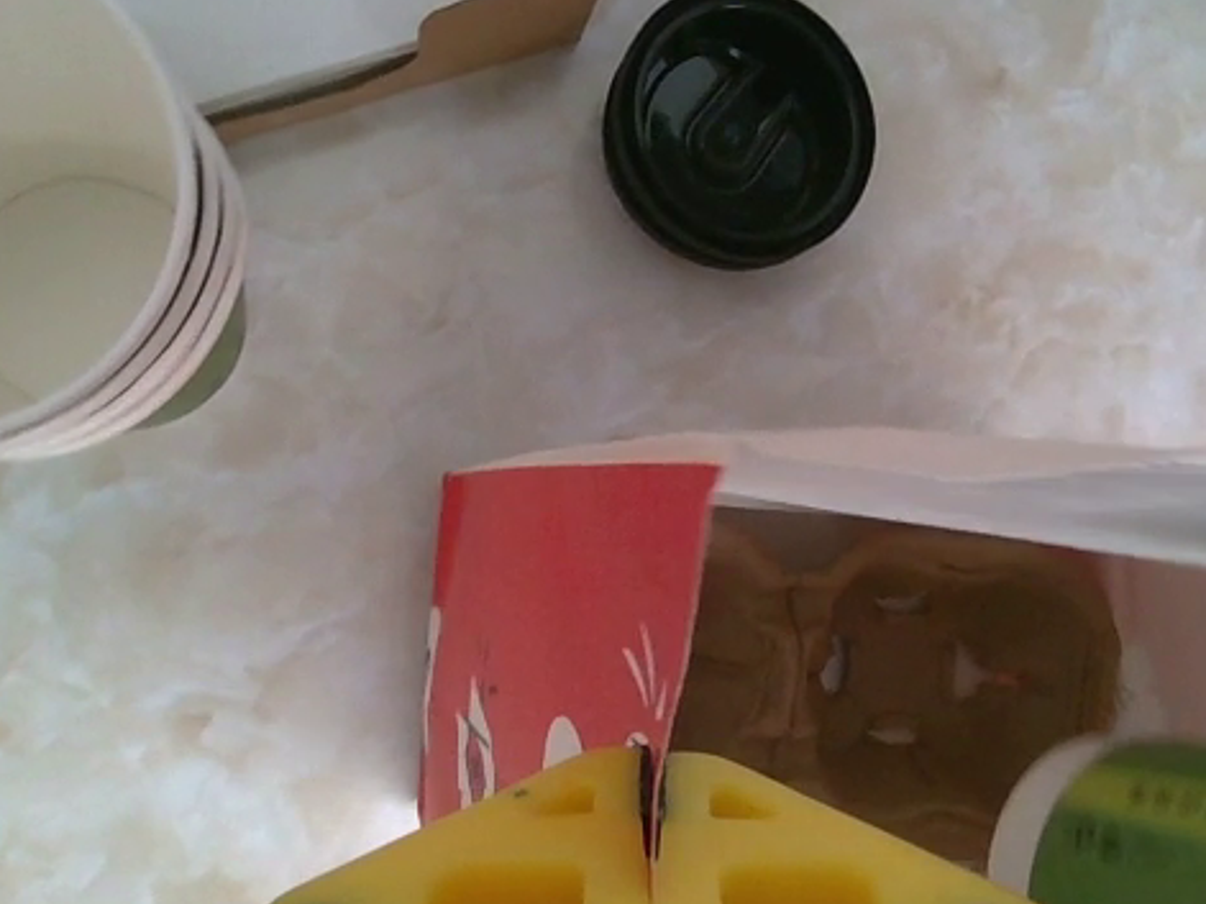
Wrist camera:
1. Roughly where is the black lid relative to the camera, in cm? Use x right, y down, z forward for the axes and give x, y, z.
[3.2, -11.0, 34.0]
